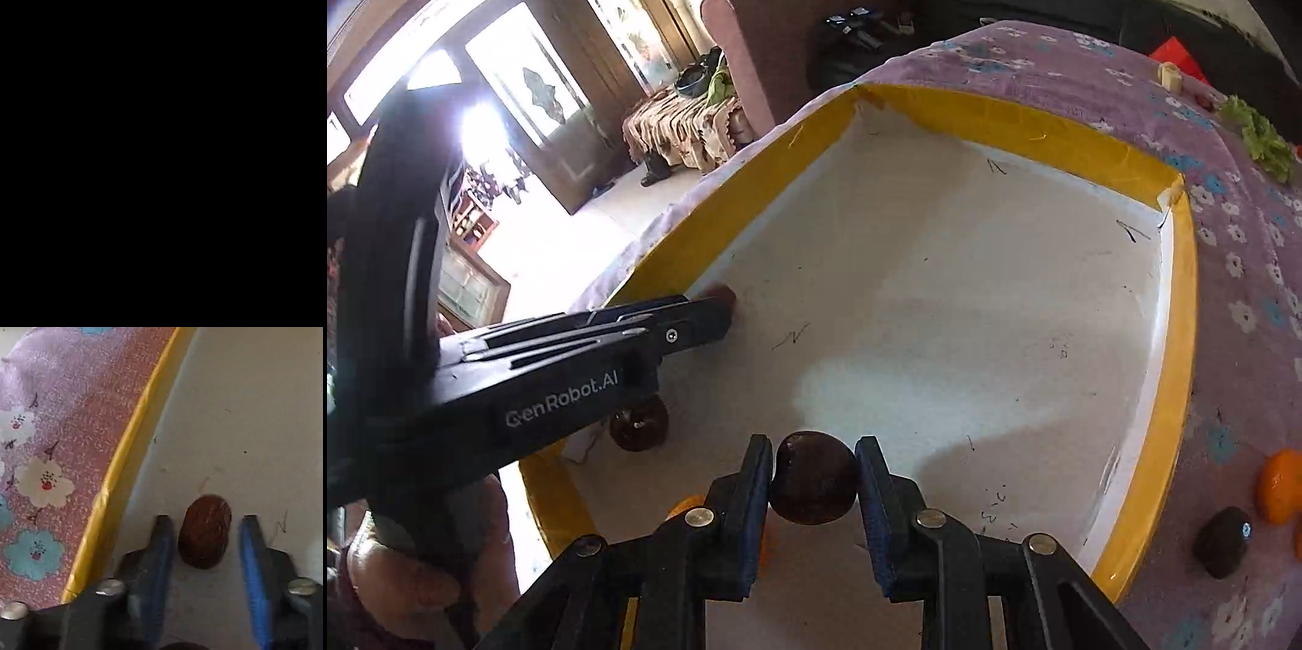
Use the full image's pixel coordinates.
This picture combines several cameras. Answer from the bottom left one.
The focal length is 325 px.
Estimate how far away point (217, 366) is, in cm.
19.0
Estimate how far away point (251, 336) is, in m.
0.212
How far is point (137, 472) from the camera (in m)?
0.138
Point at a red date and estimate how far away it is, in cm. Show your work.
Pixel: (204, 531)
Edge pixels: (194, 567), (218, 495)
Span in the image = sqrt((218 - 194)**2 + (567 - 495)**2) = 76 px
Physical span ~ 3.2 cm
Distance = focal length * physical span / span in the image = 325 * 3.2 / 76 = 13.7 cm
